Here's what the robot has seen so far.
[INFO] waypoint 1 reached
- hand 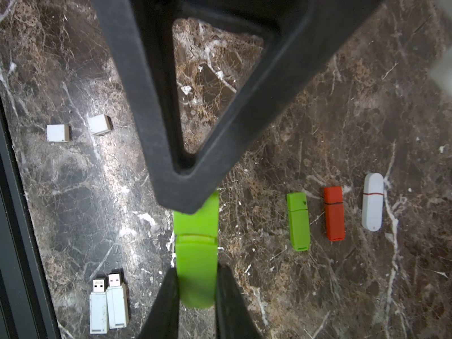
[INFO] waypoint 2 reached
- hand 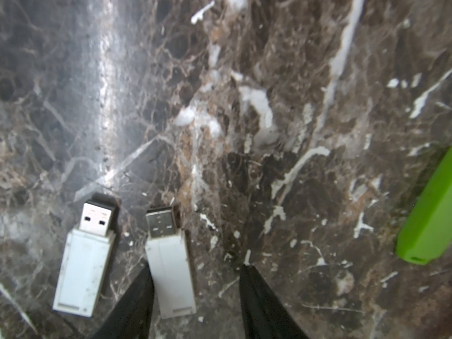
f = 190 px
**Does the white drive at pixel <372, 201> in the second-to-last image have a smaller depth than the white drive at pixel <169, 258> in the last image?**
No

